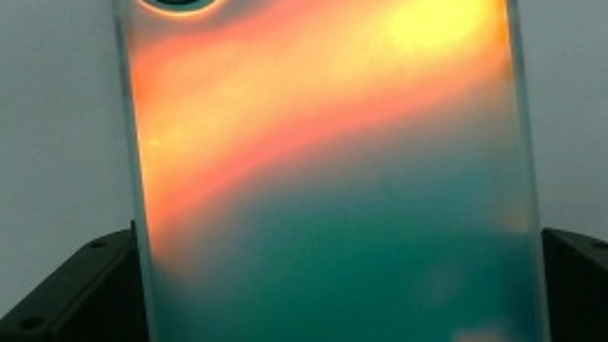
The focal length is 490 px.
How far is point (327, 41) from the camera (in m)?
0.082
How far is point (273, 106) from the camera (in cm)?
8.3
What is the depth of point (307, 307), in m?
0.084
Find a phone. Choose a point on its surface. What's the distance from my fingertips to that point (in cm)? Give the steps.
Where the fingertips would meet: pixel (343, 253), depth ≈ 11.4 cm
Phone: pixel (336, 230), depth ≈ 8.4 cm
Forward = object depth - fingertip depth = 8.4 - 11.4 = -3.0 cm
Right of the fingertips ≈ -0.4 cm
Down from the fingertips ≈ -0.6 cm
Total distance = sqrt(forward^2 + right^2 + down^2) = sqrt((-3.0)^2 + (-0.4)^2 + (-0.6)^2) = 3.1 cm
